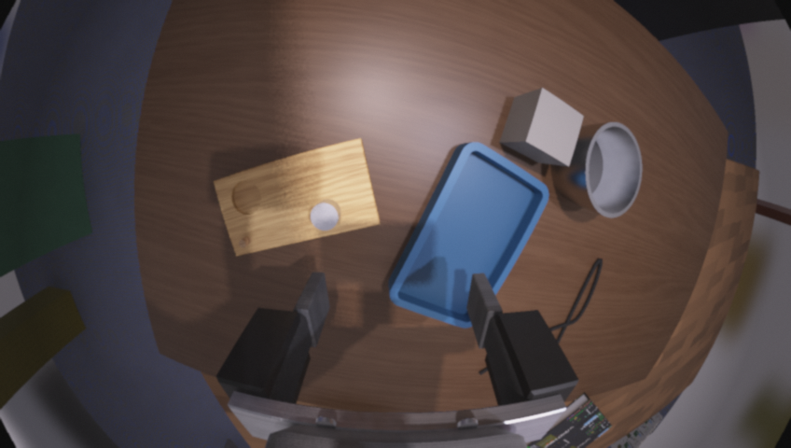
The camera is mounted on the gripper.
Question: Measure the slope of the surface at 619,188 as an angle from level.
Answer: Approx. 87 deg.

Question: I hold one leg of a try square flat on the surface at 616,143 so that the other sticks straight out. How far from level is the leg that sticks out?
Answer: Approx. 4 deg.

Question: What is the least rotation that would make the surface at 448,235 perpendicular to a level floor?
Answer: Approx. 90 deg.

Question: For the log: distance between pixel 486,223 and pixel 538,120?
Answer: Approx. 6.5 cm.

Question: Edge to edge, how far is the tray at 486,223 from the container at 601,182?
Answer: Approx. 1.3 cm.

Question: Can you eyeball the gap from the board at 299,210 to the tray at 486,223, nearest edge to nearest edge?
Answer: Approx. 2.0 cm.

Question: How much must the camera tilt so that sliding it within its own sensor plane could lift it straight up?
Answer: Approx. 75 deg.

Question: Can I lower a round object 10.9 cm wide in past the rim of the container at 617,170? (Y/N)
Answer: N.

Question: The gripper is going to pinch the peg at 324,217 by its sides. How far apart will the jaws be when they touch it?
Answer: Approx. 1.3 cm.

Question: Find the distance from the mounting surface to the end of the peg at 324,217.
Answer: Approx. 1.2 cm.

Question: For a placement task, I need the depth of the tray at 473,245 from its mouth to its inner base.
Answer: Approx. 1.0 cm.

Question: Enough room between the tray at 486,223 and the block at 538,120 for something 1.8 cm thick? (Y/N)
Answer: N.

